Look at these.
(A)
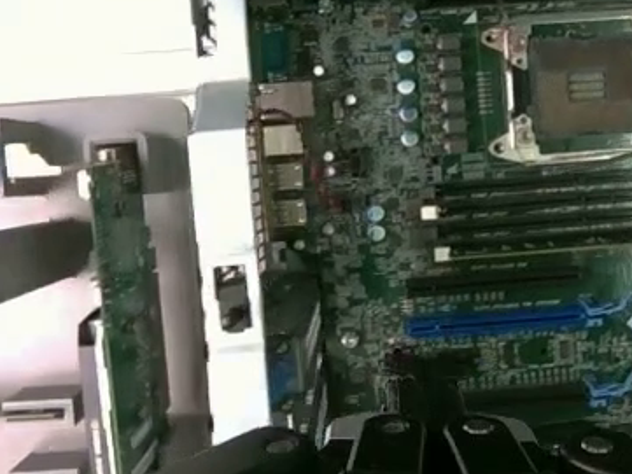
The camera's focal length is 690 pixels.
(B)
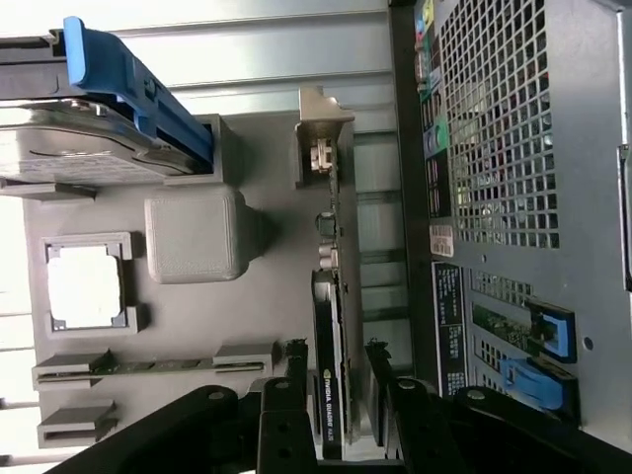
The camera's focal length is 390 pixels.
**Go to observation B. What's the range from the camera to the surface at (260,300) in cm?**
25.3 cm

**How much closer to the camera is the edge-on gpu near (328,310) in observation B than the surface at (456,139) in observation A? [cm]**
15.5 cm

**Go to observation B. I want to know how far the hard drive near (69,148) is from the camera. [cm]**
13.8 cm

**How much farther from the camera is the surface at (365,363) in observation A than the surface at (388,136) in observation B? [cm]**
10.1 cm

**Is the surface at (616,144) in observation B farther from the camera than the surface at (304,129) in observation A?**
No

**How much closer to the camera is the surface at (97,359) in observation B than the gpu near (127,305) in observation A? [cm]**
7.9 cm

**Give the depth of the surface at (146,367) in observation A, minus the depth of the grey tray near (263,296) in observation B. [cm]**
8.4 cm

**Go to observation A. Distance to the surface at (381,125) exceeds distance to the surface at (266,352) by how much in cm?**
13.2 cm

